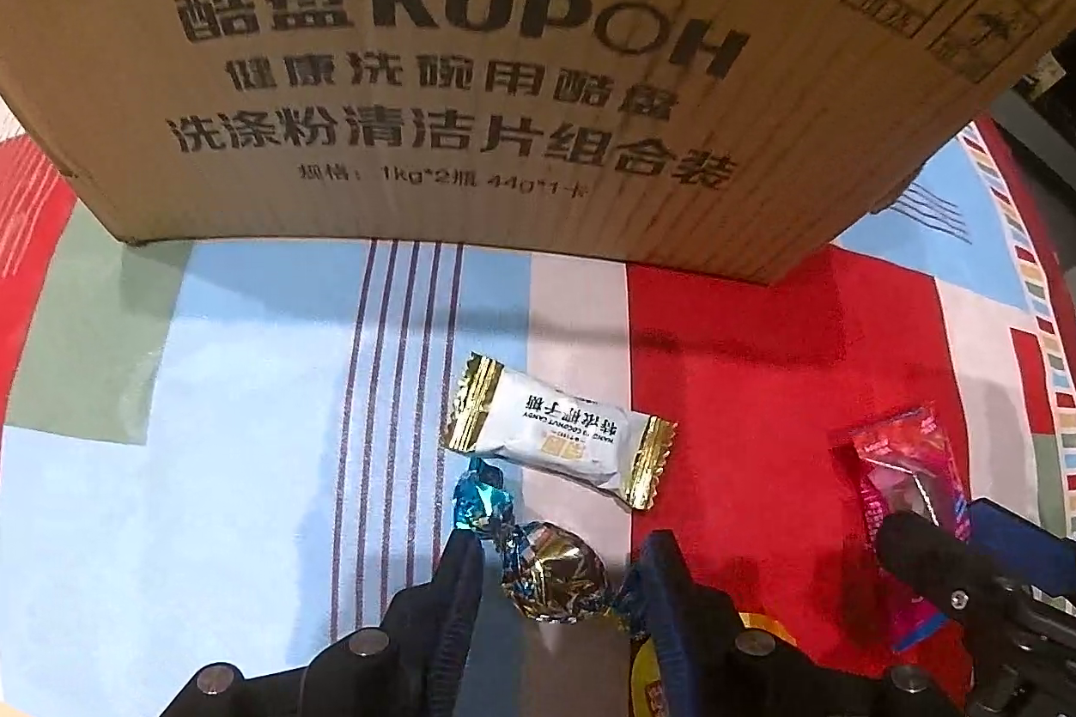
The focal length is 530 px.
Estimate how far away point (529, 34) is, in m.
0.07
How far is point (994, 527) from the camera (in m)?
0.14
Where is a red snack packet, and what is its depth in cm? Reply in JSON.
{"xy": [908, 468], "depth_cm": 14.6}
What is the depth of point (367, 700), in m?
0.07
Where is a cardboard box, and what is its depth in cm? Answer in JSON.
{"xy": [664, 45], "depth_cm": 7.5}
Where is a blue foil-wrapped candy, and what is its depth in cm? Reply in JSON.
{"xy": [555, 576], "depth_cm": 11.9}
